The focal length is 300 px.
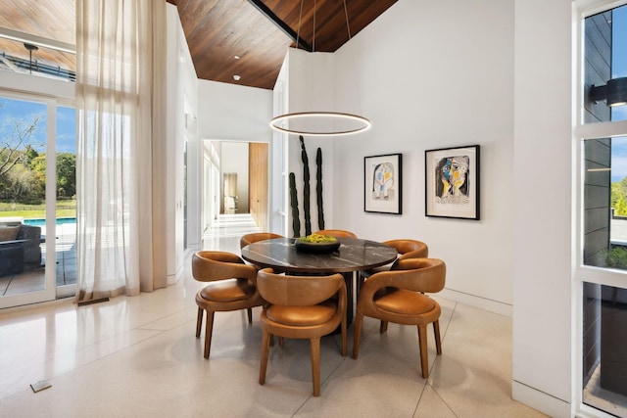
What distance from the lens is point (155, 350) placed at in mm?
2498

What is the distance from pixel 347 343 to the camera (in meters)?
2.59

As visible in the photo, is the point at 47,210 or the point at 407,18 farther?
the point at 407,18

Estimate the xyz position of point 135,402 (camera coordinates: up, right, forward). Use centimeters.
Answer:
(-120, -110, 187)

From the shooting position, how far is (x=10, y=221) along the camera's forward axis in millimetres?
3334

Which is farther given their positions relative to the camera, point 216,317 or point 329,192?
point 329,192

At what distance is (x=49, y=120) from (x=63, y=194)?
2.84 feet

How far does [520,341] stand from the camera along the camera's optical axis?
1.86m

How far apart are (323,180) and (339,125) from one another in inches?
40.5

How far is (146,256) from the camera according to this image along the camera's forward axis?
3.96 meters

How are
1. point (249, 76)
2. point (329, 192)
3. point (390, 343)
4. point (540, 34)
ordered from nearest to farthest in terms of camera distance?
point (540, 34)
point (390, 343)
point (329, 192)
point (249, 76)

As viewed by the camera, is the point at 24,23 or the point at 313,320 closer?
the point at 313,320

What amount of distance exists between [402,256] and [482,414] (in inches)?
56.0

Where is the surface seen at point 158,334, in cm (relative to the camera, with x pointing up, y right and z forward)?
(-117, -145, 281)

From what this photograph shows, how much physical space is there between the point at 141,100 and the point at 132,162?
2.61 feet

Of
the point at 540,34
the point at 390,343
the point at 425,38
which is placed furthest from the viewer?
the point at 425,38

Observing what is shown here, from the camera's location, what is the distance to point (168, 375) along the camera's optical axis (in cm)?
216

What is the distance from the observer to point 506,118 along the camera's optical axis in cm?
318

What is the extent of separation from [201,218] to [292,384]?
570 centimetres

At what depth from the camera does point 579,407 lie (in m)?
1.71

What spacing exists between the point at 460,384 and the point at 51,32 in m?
5.50

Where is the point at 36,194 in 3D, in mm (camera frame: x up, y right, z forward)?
(169, -3189, 3477)

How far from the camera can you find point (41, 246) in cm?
354
